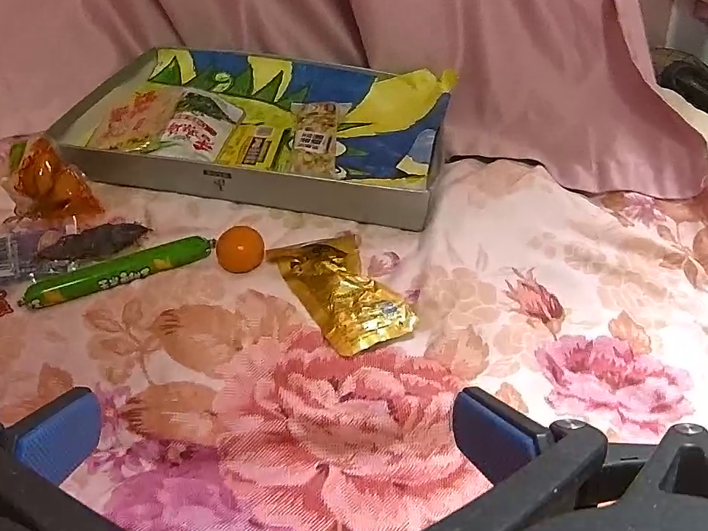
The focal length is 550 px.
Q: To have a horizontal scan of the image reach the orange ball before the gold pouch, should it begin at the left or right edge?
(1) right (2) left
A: (2)
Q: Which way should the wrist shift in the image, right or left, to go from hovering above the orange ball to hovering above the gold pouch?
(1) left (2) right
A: (2)
